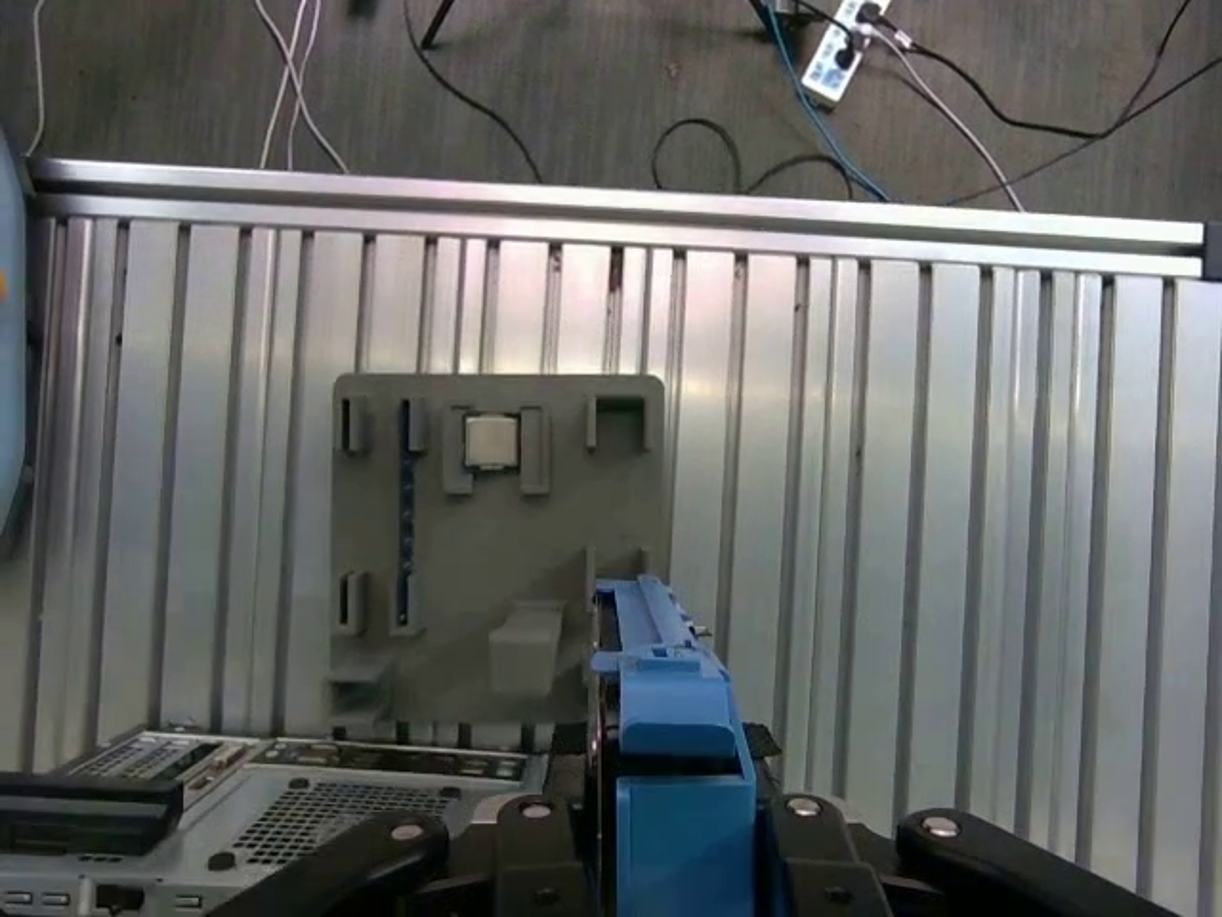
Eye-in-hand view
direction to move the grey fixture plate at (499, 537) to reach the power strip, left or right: right
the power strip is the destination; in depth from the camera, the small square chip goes farther
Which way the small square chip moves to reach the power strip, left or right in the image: right.
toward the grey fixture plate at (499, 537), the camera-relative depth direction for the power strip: closer
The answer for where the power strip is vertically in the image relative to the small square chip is up.
